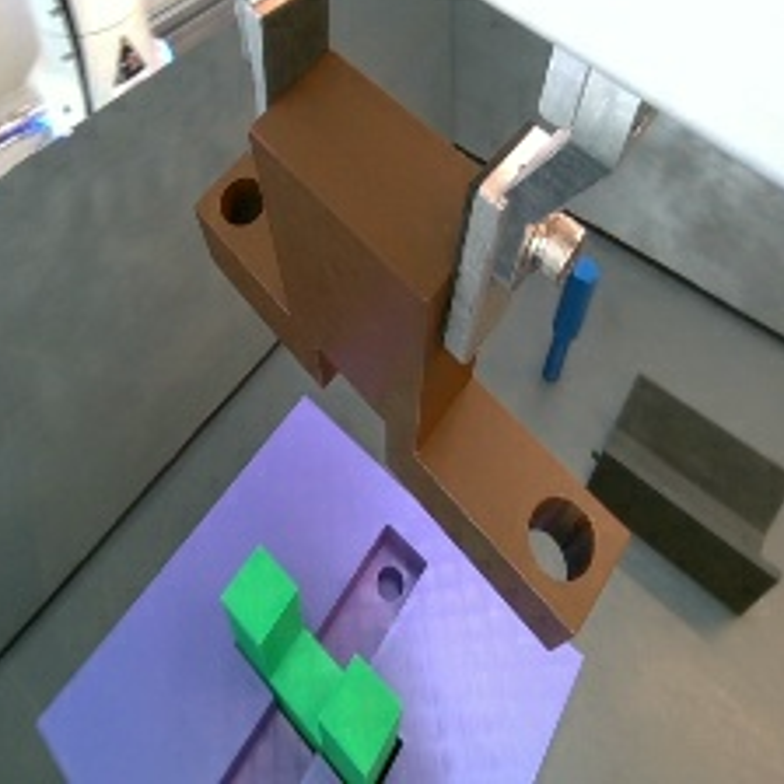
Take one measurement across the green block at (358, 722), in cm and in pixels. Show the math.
True size ~ 3.4 cm
Opposite edges: (326, 704), (392, 742)
Size in pixels = sqrt((392 - 326)**2 + (742 - 704)**2) = 76 px
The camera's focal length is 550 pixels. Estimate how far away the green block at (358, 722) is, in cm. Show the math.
Depth = focal length * true size / size in pixels = 550 * 3.4 / 76 = 24.6 cm
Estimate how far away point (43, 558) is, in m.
0.40
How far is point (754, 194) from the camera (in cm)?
52.3
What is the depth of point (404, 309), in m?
0.14
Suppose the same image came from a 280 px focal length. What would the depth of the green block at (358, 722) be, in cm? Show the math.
Depth = focal length * true size / size in pixels = 280 * 3.4 / 76 = 12.5 cm
